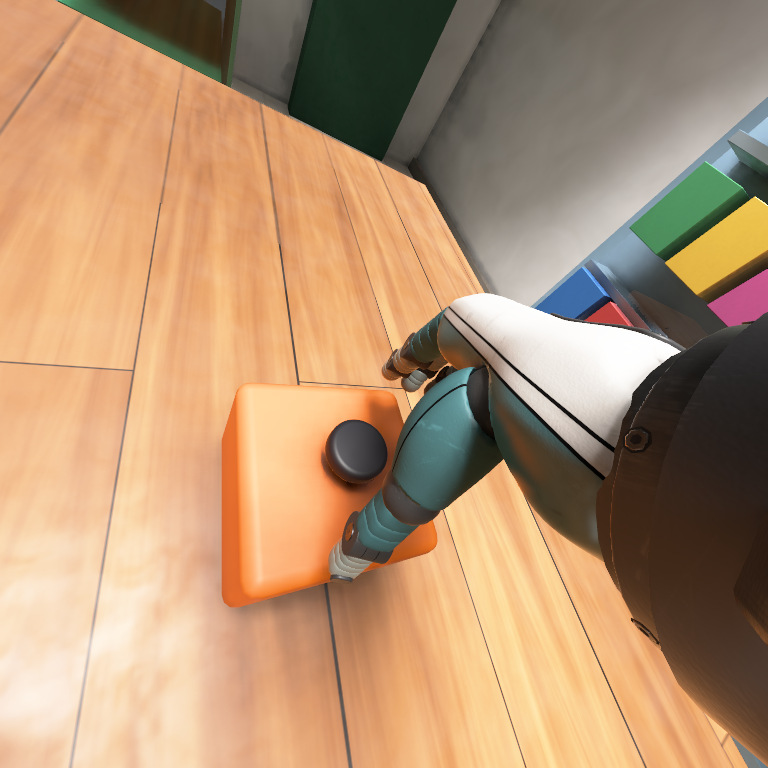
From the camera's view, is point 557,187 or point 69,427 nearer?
point 69,427

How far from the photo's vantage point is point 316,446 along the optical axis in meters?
0.215

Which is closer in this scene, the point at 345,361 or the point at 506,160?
the point at 345,361

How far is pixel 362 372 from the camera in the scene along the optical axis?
0.400 metres

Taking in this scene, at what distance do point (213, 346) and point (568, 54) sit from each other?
10.410 feet

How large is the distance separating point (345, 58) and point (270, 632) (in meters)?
3.666

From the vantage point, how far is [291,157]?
0.620m

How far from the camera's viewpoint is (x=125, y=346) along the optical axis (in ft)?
0.917

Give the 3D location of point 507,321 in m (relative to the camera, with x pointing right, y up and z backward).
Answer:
(0.035, 0.018, -0.093)

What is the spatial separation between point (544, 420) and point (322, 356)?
0.338 m

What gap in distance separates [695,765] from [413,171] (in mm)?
4185

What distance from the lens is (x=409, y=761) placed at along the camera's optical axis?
221mm

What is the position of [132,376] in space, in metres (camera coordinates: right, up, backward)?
(-0.209, 0.006, -0.269)

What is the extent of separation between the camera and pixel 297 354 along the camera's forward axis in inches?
14.42

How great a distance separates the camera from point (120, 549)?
209 mm

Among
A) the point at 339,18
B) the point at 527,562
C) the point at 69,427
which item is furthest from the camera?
the point at 339,18

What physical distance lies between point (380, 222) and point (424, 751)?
72.3cm

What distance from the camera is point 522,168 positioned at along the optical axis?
2417mm

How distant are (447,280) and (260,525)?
595 mm

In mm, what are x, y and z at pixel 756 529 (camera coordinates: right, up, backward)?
(36, -14, -32)

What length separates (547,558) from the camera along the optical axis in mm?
381

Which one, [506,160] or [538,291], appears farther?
[506,160]

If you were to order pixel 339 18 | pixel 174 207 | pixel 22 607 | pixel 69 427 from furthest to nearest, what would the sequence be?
pixel 339 18, pixel 174 207, pixel 69 427, pixel 22 607
